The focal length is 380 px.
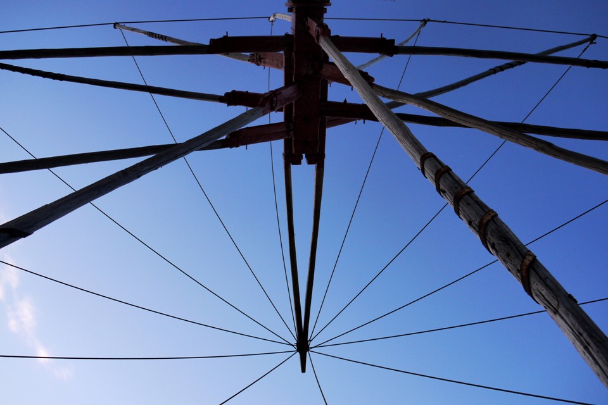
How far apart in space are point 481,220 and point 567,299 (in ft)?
2.57

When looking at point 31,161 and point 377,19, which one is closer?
point 31,161

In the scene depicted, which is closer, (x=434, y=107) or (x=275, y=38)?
(x=434, y=107)

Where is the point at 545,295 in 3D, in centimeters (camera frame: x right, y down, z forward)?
(143, 55, 223)

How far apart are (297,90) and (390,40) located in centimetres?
207

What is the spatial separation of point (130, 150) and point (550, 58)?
7.38 m

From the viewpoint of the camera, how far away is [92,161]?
5652 mm

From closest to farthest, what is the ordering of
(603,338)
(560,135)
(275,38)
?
(603,338), (560,135), (275,38)

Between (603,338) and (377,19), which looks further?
(377,19)

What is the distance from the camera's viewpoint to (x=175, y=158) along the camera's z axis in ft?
16.3

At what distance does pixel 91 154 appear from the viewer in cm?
562

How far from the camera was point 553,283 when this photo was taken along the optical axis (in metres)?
2.25

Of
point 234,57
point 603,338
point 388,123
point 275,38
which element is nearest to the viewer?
point 603,338

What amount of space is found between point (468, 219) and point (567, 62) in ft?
18.9

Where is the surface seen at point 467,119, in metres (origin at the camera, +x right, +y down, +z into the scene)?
(2.15, -1.08, 4.94)

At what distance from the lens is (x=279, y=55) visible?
29.3 ft

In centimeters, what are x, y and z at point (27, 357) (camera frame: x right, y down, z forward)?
(-363, 203, 494)

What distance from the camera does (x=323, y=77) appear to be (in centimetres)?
788

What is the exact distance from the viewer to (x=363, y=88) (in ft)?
15.3

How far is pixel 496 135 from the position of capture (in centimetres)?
472

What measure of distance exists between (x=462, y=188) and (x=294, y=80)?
5.66m

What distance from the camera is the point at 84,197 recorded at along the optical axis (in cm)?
360

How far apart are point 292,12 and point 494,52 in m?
4.13
